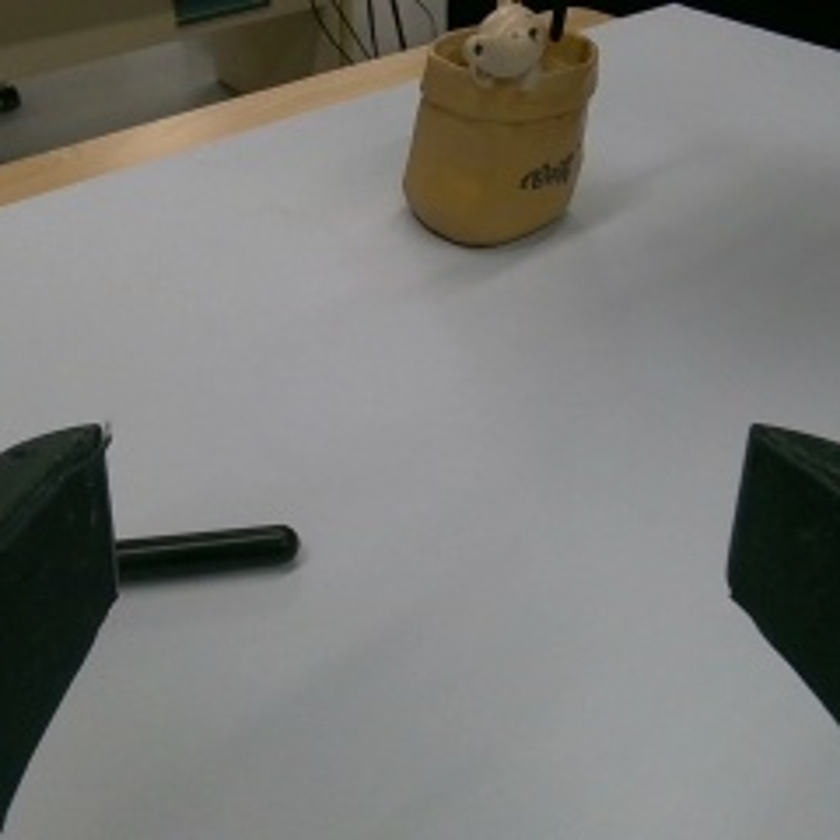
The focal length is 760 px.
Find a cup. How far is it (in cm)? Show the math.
Position in the image: (505, 134)
Opposite edges: (419, 110), (581, 139)
Size in pixels = √((581 - 419)² + (139 - 110)²) = 165 px
Real size ≈ 7.3 cm
Distance = focal length × real size / size in pixels = 760 × 7.3 / 165 = 33.6 cm
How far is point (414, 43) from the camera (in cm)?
181.6
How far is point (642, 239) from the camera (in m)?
0.362
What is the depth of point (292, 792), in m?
0.181
